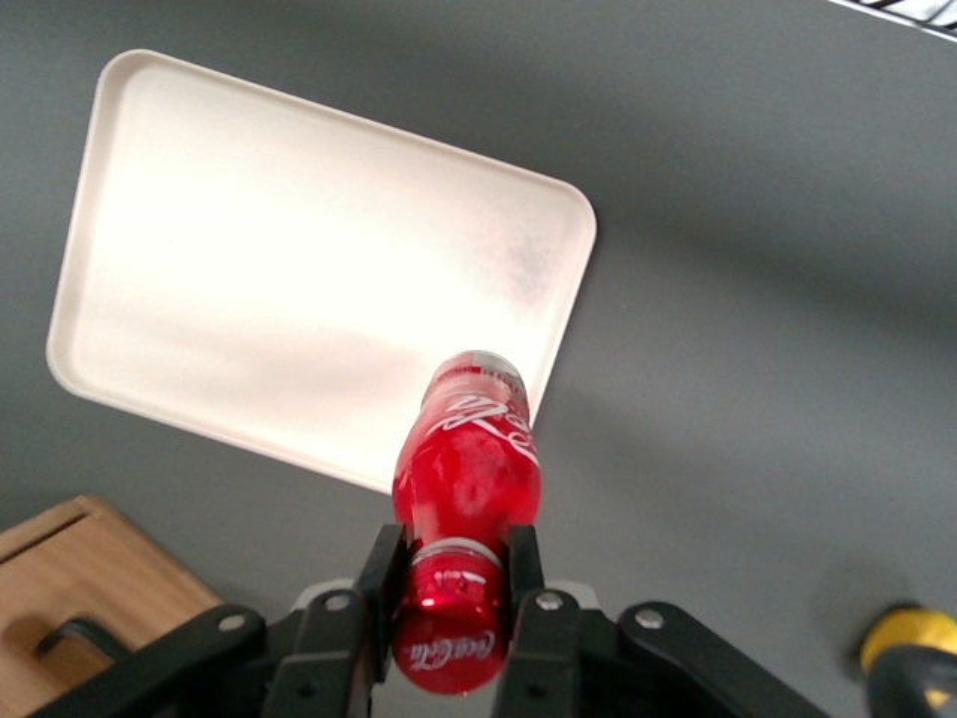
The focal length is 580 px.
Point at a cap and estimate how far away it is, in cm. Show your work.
Position in the image: (450, 636)
Edge pixels: (397, 617), (501, 617)
Size in the image = 501 − 397 = 104 px
Physical size ≈ 2.1 cm
Depth = focal length × physical size ÷ size in the image = 580 × 2.1 ÷ 104 = 11.7 cm
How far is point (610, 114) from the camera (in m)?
0.421
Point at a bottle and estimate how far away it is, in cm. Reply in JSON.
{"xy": [467, 485], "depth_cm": 14.8}
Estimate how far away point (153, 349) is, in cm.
45.2
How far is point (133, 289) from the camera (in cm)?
44.5
